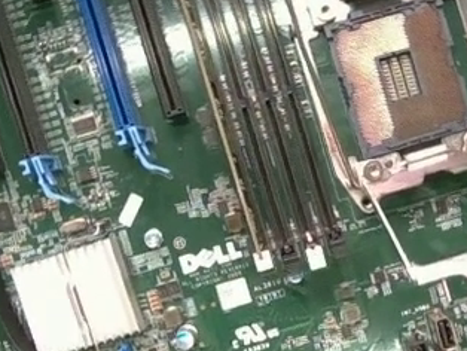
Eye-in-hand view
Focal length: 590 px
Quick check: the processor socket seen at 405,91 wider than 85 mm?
no

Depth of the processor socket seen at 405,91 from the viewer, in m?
0.250 m

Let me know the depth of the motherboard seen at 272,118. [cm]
24.8 cm

